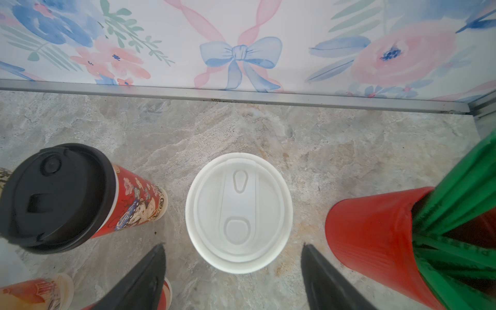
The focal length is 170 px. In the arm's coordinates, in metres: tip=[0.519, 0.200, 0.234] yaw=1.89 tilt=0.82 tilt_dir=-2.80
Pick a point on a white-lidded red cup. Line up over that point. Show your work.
White-lidded red cup: pixel (239, 212)
Going straight down, the gripper lands at: (239, 246)
Error right in the image ≈ 0.000 m
Error up in the image ≈ 0.022 m
Image right, in the arm's axes = (cos(yaw), sin(yaw)) = (cos(1.89), sin(1.89)) = (-0.314, 0.949)
Image up, in the arm's axes = (-sin(yaw), cos(yaw)) = (-0.949, -0.314)
Move = error right × image right + error up × image up = 0.000 × (-0.314, 0.949) + 0.022 × (-0.949, -0.314) = (-0.021, -0.007) m
Goal = tip + move = (0.519, 0.200) + (-0.021, -0.007) = (0.498, 0.193) m
Length of the move = √((-0.021)² + (-0.007)²) = 0.022 m
Already lined up (within 0.02 m)? 0.022 ≥ 0.02, so no
